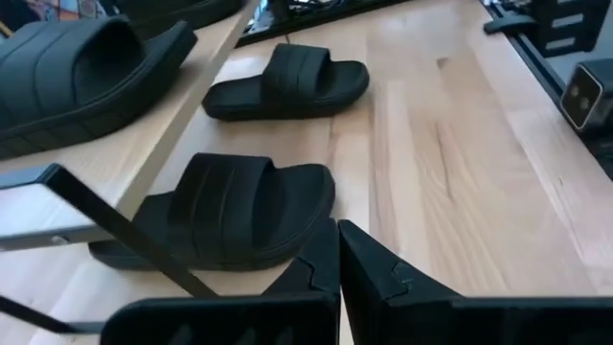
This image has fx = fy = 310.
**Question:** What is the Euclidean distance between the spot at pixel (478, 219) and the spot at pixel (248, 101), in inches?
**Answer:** 12.8 in.

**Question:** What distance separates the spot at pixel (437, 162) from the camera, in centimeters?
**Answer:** 30.6 cm.

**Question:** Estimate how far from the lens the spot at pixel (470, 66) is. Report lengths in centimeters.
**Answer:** 39.9 cm.

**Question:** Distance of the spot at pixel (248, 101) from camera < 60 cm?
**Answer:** Yep.

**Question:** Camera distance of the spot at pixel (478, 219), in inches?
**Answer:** 9.9 in.

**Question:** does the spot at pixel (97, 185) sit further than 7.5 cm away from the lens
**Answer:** Yep.

